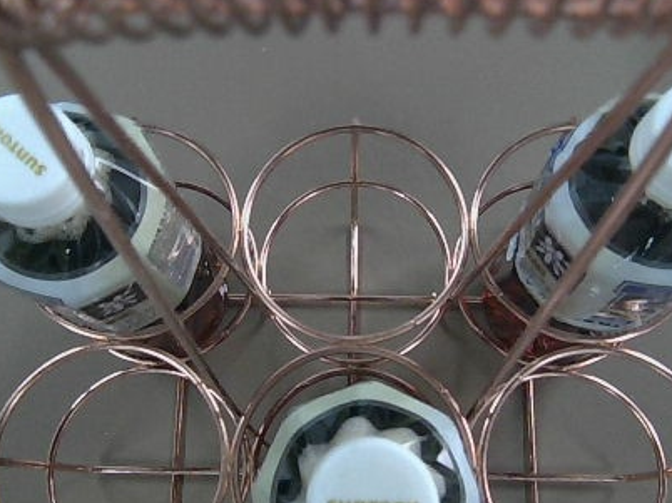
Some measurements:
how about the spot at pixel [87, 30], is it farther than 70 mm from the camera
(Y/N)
Y
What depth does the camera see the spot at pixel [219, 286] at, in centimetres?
32 cm
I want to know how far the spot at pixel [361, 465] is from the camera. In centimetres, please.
17 cm
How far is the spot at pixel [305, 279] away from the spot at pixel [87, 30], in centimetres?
30 cm
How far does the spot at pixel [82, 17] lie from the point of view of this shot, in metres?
0.11 m
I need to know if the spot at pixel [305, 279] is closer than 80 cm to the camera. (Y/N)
Y
